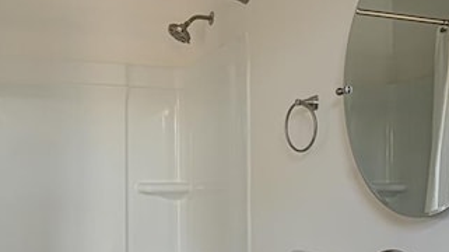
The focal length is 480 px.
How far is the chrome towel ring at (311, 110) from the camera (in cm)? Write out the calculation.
Opposite edges: (301, 98), (300, 154)
Physical span ≈ 18.3 cm
Apparent span = √((301 - 300)² + (154 - 98)²) = 56 px
Distance = focal length · physical span / apparent span = 480 · 18.3 / 56 = 156.9 cm
